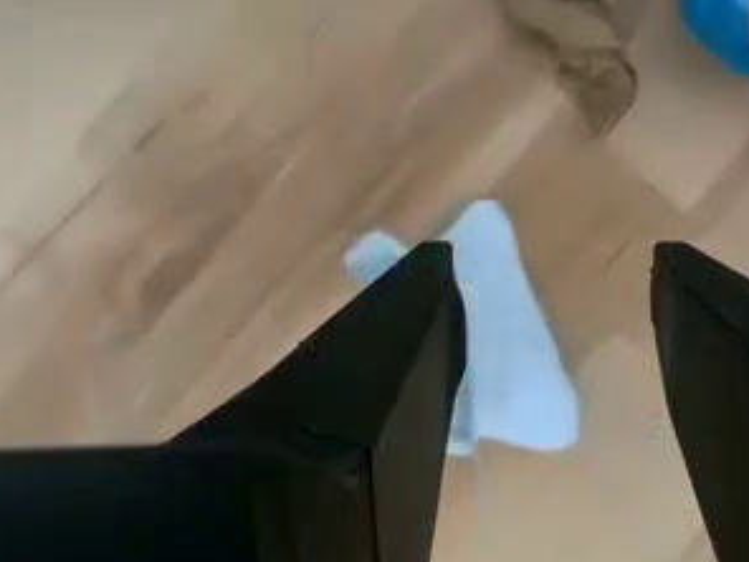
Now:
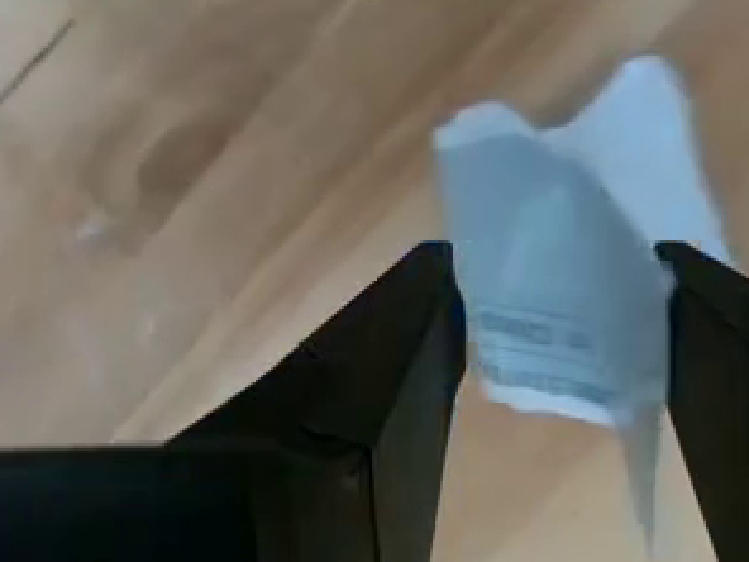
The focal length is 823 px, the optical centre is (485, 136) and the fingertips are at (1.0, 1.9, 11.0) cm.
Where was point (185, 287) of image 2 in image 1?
[168, 369]
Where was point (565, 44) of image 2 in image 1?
[430, 192]
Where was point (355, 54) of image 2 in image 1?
[289, 202]
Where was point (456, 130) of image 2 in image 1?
[358, 249]
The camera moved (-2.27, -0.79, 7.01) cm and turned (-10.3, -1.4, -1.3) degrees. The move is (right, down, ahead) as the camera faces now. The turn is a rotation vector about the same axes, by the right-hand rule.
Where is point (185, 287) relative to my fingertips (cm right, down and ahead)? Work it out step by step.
Match in image 1: (168, 369)
Lens distortion: small
Without the rotation = (168, 369) rotated by (10.3, 1.4, 1.3) degrees = (197, 207)
Disparity in y = 207 − 287 = -80 px
Pixels from centre = 207 − 136 = 71 px
Depth = (focal length × move down − pixels from centre × move ahead) / disparity = (823 × (-0.79) − 71 × 7.01) / (-80) = (-650.17 − 497.71) / (-80) = -1147.88 / (-80) = 14.3 cm
Right of the camera = (x − centre x) × depth / focal length = (185 − 485) × 14.3 / 823 = -5.2 cm
Down from the camera = (y − centre y) × depth / focal length = (287 − 136) × 14.3 / 823 = 2.6 cm
From the fingertips = (right, down, depth) − fingertips = (-5.2, 2.6, 14.3) − (1.0, 1.9, 11.0) = (-6.2, 0.7, 3.3) cm
Is that point where the fingertips would close? no
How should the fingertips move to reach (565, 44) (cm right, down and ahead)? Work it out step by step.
Match in image 1: (430, 192)
Lens distortion: small
Without the rotation = (430, 192) rotated by (10.3, 1.4, 1.3) degrees = (450, 43)
Disparity in x = 450 − 565 = -115 px
Pixels from centre = 450 − 485 = -35 px
Depth = (focal length × move right − pixels from centre × move ahead) / disparity = (823 × (-2.27) − (-35) × 7.01) / (-115) = (-1868.21 − (-245.35)) / (-115) = -1622.86 / (-115) = 14.1 cm
Right of the camera = (x − centre x) × depth / focal length = (565 − 485) × 14.1 / 823 = 1.4 cm
Down from the camera = (y − centre y) × depth / focal length = (44 − 136) × 14.1 / 823 = -1.6 cm
From the fingertips = (right, down, depth) − fingertips = (1.4, -1.6, 14.1) − (1.0, 1.9, 11.0) = (0.4, -3.5, 3.1) cm
Is that point where the fingertips would close? no
